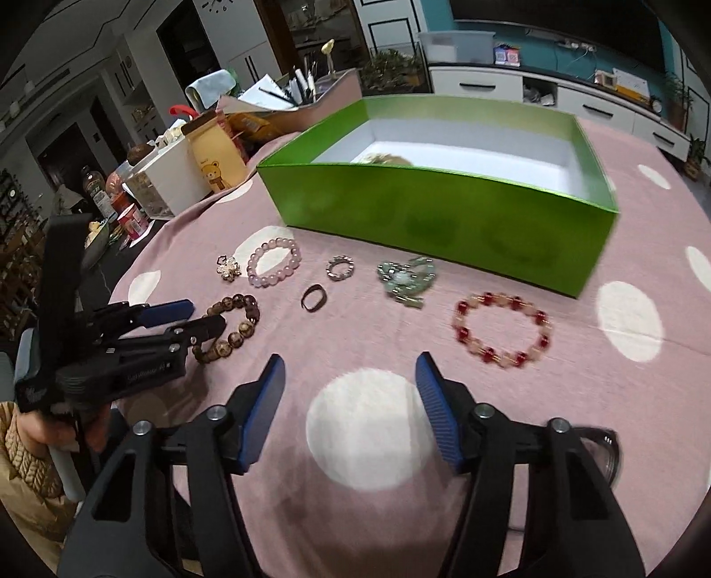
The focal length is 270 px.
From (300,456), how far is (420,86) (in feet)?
6.990

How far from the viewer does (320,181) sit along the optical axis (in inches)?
7.75

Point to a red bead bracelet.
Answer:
[502, 329]

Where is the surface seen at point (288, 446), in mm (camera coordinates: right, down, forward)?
(-37, 92, 138)

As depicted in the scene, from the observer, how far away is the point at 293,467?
0.128 metres

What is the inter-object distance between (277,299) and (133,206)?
460 mm

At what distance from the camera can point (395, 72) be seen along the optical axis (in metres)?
1.479

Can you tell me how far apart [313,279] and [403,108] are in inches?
10.21

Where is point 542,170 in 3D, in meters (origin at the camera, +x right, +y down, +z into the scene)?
(0.218, -0.135, 0.235)

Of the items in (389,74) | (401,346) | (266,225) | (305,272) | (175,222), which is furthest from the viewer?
(389,74)

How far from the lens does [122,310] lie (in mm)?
167

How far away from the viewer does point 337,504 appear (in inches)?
4.35

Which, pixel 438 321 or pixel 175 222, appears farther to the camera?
pixel 175 222

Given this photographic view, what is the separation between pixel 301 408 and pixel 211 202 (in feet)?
1.184

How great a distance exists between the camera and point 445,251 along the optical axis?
0.187 metres

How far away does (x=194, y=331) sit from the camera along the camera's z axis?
0.172 metres

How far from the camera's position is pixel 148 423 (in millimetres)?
62

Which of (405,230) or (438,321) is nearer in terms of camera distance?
(438,321)

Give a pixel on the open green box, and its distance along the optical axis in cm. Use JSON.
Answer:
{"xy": [444, 214], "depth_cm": 16.0}
